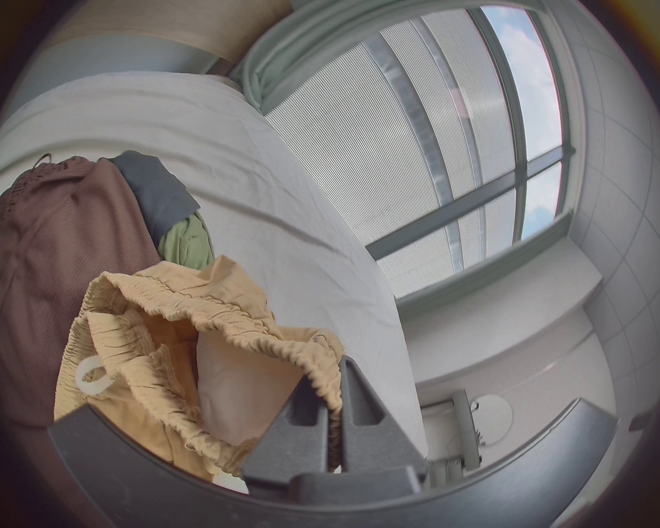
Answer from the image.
How far is the spot at pixel (416,284) from where the picture was taken in metres? 1.80
depth check: the spot at pixel (474,247) beyond the spot at pixel (406,374)? Yes.
What depth would a depth sensor at the camera report for the spot at pixel (441,399) in metres? 1.64
